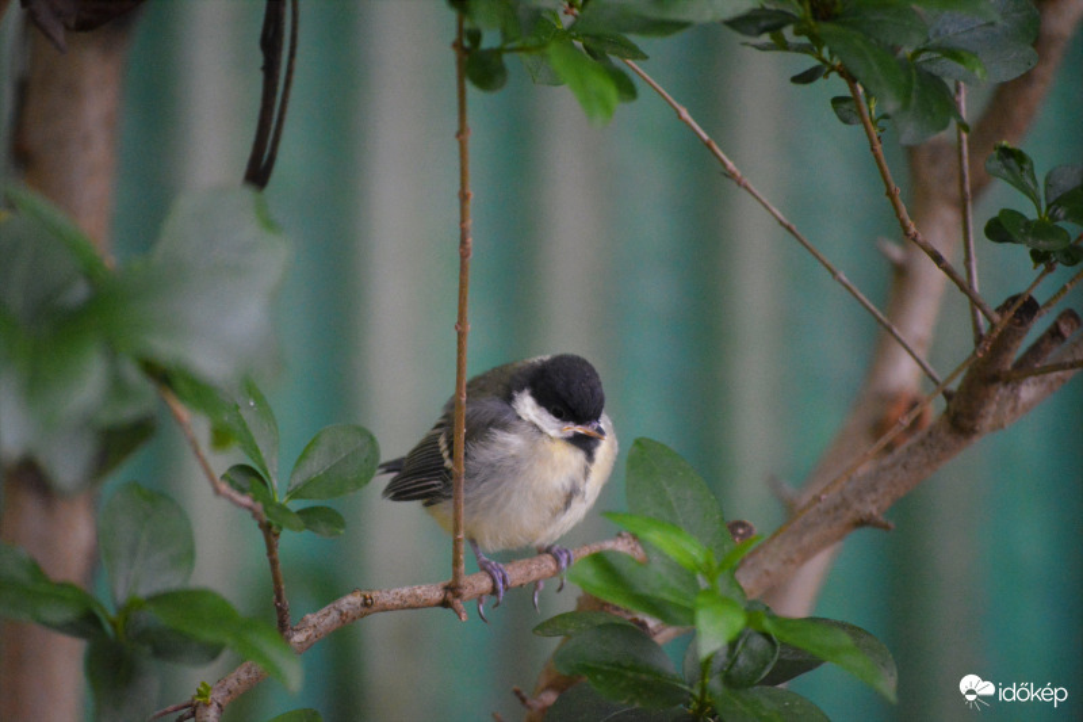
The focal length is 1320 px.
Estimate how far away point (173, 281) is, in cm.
24.2
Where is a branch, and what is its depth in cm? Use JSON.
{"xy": [394, 603], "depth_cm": 36.0}
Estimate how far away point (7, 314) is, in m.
0.244
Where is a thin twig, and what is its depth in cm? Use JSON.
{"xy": [463, 313], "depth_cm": 31.4}
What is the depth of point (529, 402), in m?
0.537
